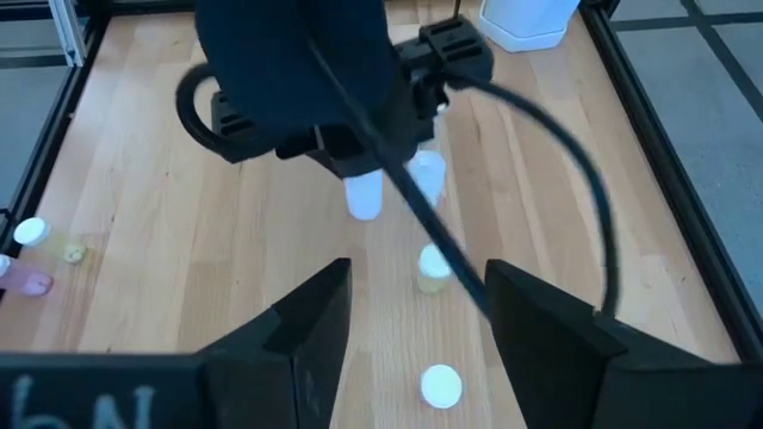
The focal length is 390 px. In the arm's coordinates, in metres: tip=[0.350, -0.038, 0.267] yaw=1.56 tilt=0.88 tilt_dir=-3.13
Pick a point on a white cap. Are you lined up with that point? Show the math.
White cap: at (441, 380)
Spot straight below the gripper: (402, 378)
Error right in the picture: about 0.024 m
Error up in the picture: about -0.009 m
Picture right, in the arm's axes = (cos(yaw), sin(yaw)) = (cos(1.56), sin(1.56)) = (0.011, 1.000)
Picture up, in the arm's axes = (-sin(yaw), cos(yaw)) = (-1.000, 0.011)
Move = error right * picture right + error up * picture up = 0.024 * (0.011, 1.000) + (-0.009) * (-1.000, 0.011) = (0.009, 0.024) m
Target = tip + move = (0.350, -0.038) + (0.009, 0.024) = (0.359, -0.014) m
Length of the move = sqrt(0.009^2 + 0.024^2) = 0.026 m
Lined up (within 0.02 m)? 0.026 >= 0.02, so no
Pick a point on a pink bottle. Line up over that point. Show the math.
Pink bottle: at (22, 280)
Spot straight below the gripper: (402, 378)
Error right in the picture: about -0.363 m
Error up in the picture: about 0.085 m
Picture right, in the arm's axes = (cos(yaw), sin(yaw)) = (cos(1.56), sin(1.56)) = (0.011, 1.000)
Picture up, in the arm's axes = (-sin(yaw), cos(yaw)) = (-1.000, 0.011)
Move = error right * picture right + error up * picture up = -0.363 * (0.011, 1.000) + 0.085 * (-1.000, 0.011) = (-0.089, -0.362) m
Target = tip + move = (0.350, -0.038) + (-0.089, -0.362) = (0.261, -0.400) m
Length of the move = sqrt((-0.089)^2 + (-0.362)^2) = 0.373 m
Already lined up (within 0.02 m)? 0.373 >= 0.02, so no
